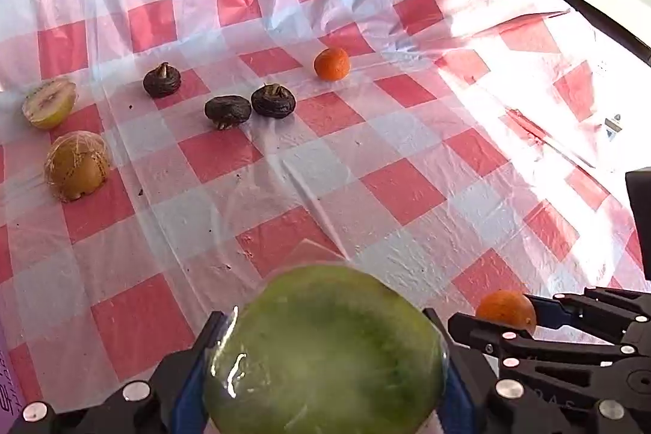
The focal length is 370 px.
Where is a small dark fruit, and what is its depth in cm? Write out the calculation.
Location: (274, 100)
Opposite edges: (251, 100), (295, 100)
Apparent size = 295 - 251 = 44 px
True size: about 4.0 cm
Depth = focal length * true size / apparent size = 370 * 4.0 / 44 = 33.6 cm
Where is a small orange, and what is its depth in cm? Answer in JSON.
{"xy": [505, 307], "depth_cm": 19.2}
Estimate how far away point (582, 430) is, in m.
0.060
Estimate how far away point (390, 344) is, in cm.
9.0
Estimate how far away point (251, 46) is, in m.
0.407
